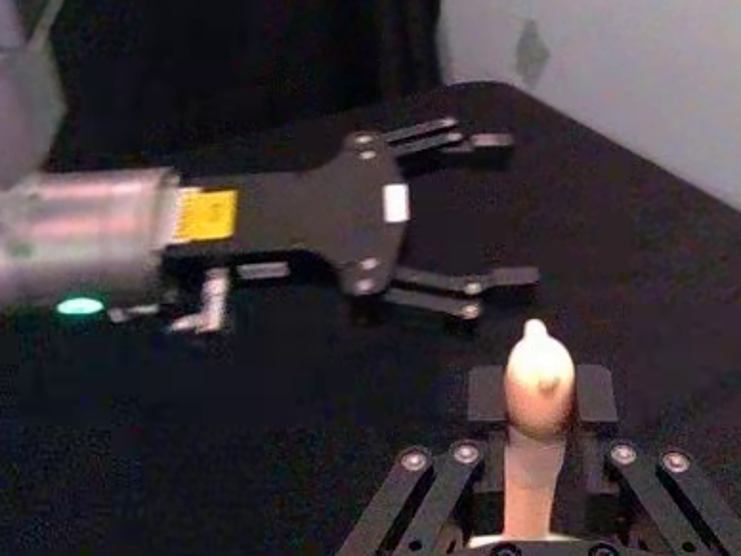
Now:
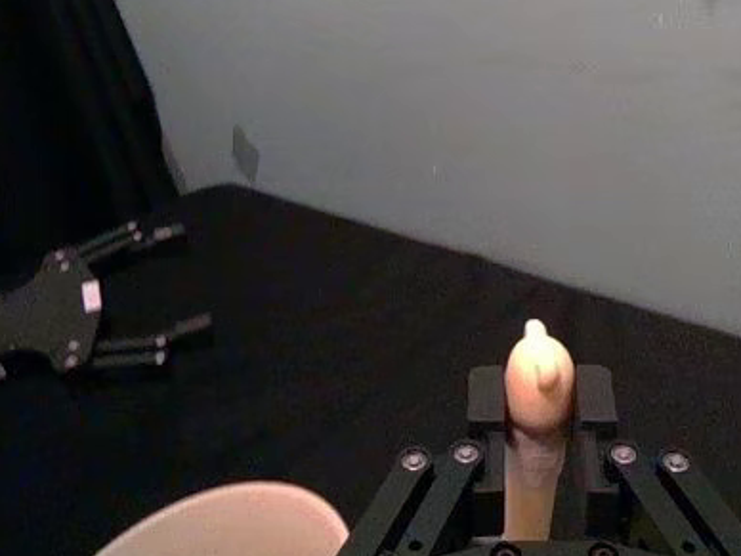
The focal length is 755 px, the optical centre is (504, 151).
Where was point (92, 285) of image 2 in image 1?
[399, 190]
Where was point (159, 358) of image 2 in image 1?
[471, 310]
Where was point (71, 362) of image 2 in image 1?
[365, 285]
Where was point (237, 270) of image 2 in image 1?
[511, 185]
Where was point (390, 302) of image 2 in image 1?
[701, 280]
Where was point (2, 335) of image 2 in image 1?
[292, 226]
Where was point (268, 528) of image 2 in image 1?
out of view
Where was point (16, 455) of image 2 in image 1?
[266, 338]
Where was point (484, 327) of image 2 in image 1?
out of view
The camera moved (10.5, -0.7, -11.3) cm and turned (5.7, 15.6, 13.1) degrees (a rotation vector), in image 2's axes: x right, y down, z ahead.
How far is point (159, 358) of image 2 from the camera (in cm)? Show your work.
Match in image 1: (471, 310)
Lens distortion: small
Corrected for the turn = (471, 310) rotated by (-5.7, -15.6, -13.1) degrees = (305, 427)
Shift in x = 305 - 159 = 146 px
Pixels from centre = 305 - 504 = -199 px
Depth = (focal length * move right - pixels from centre * move ahead) / shift = (755 * 10.5 - (-199) * (-11.3)) / 146 = (7927.5 - 2248.7) / 146 = 5678.8 / 146 = 38.9 cm
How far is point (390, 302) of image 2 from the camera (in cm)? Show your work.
Match in image 1: (701, 280)
Lens distortion: small
Corrected for the turn = (701, 280) rotated by (-5.7, -15.6, -13.1) degrees = (526, 328)
Shift in x = 526 - 390 = 136 px
Pixels from centre = 526 - 504 = 22 px
Depth = (focal length * move right - pixels from centre * move ahead) / shift = (755 * 10.5 - 22 * (-11.3)) / 136 = (7927.5 - (-248.6)) / 136 = 8176.1 / 136 = 60.1 cm
